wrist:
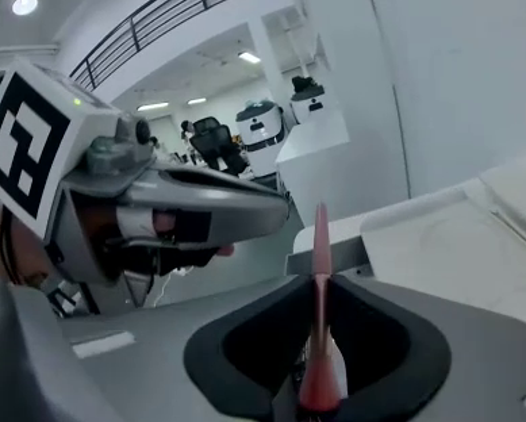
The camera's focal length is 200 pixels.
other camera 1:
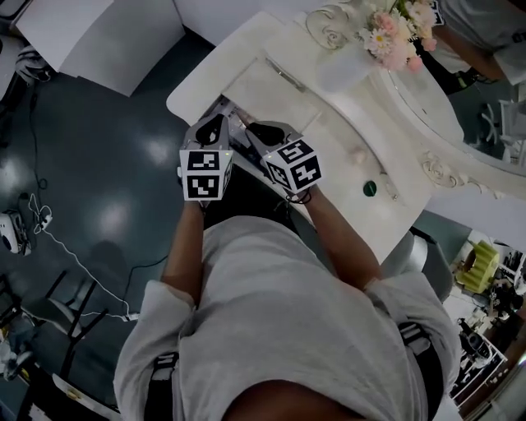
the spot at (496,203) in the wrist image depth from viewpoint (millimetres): 134
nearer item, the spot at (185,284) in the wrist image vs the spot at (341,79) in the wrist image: spot at (341,79) in the wrist image
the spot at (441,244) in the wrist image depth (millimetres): 149
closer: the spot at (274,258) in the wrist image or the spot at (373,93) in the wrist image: spot at (373,93) in the wrist image
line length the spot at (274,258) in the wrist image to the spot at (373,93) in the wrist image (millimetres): 1334
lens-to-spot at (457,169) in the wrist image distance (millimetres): 390
